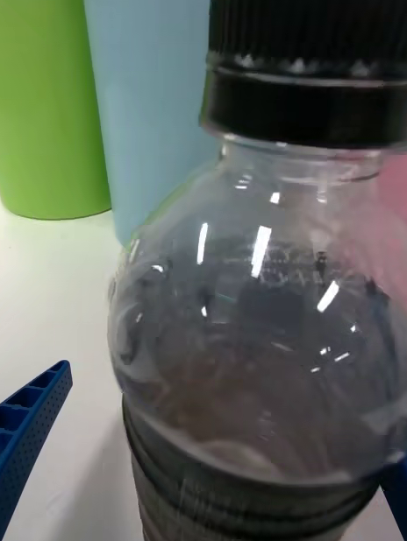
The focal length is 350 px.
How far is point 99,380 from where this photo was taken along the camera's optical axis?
0.205 meters

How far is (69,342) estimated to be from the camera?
22.8 centimetres

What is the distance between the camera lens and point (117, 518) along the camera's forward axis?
148mm

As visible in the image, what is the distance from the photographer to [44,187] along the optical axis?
1.123 ft

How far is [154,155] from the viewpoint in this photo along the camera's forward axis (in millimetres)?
253

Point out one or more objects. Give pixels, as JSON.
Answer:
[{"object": "bottle", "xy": [254, 319]}]

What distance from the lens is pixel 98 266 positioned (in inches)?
11.83

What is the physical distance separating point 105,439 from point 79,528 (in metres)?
0.039

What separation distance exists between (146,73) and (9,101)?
15.3 cm

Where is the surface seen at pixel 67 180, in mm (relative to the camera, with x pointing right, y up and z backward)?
(-136, 91, -343)

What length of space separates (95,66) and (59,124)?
84 mm

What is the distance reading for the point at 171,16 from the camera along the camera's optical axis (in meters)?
0.198

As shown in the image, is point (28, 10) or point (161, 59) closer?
point (161, 59)

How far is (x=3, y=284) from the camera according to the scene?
0.894 feet

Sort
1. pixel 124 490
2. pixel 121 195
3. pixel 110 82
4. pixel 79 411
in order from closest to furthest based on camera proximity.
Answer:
1. pixel 124 490
2. pixel 79 411
3. pixel 110 82
4. pixel 121 195

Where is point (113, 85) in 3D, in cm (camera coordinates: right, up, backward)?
(-6.3, 13.0, -23.8)

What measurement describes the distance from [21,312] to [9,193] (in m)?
0.171

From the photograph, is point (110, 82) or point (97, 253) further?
point (97, 253)
